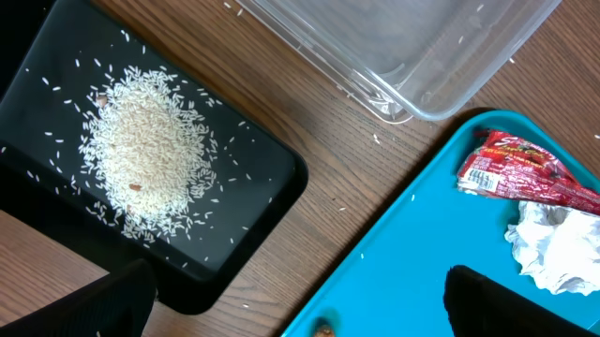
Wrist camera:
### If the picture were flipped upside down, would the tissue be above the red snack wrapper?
yes

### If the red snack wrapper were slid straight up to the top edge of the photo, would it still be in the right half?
yes

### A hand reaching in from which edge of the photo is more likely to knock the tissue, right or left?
right

